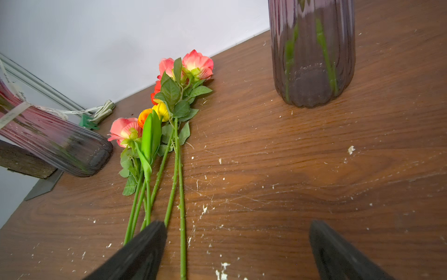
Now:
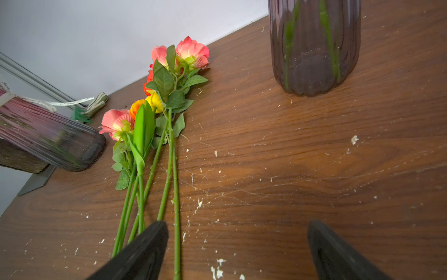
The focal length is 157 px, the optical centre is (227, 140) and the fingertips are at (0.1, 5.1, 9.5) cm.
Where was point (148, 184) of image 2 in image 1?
[154, 190]
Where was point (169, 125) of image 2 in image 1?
[175, 134]
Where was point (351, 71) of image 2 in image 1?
[347, 85]
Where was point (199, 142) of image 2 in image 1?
[204, 150]
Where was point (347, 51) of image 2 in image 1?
[343, 67]
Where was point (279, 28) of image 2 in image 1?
[280, 44]
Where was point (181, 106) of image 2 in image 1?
[186, 115]
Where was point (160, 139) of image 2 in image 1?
[166, 147]
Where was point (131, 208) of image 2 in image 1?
[138, 213]
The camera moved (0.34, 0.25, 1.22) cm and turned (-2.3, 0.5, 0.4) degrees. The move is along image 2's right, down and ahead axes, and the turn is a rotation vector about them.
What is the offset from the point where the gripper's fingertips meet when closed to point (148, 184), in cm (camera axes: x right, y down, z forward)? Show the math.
Match in image 1: (154, 190)
Lens distortion: small
With the camera's turn undone = (154, 190) rotated by (2.3, -0.5, -0.4) degrees = (154, 184)
Disparity in x = 154 - 148 = 6 px, too small to triangulate
Depth by eye ≈ 25.4 cm
Right of the camera ≈ -12.9 cm
Down from the camera ≈ 6.8 cm
Offset = (right, down, depth) - fingertips = (-12.9, 6.8, 25.4) - (0.1, 5.1, 9.5) = (-13.0, 1.7, 15.9) cm
Would the fingertips close on that exact spot? no
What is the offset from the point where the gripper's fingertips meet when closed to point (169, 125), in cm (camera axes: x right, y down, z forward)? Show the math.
Match in image 1: (175, 134)
Lens distortion: small
With the camera's turn undone = (175, 134) rotated by (2.3, -0.5, -0.4) degrees = (173, 128)
Disparity in x = 173 - 169 = 4 px, too small to triangulate
Depth by eye ≈ 28.5 cm
Right of the camera ≈ -10.7 cm
Down from the camera ≈ -2.4 cm
Offset = (right, down, depth) - fingertips = (-10.7, -2.4, 28.5) - (0.1, 5.1, 9.5) = (-10.8, -7.5, 19.0) cm
Would the fingertips close on that exact spot? no
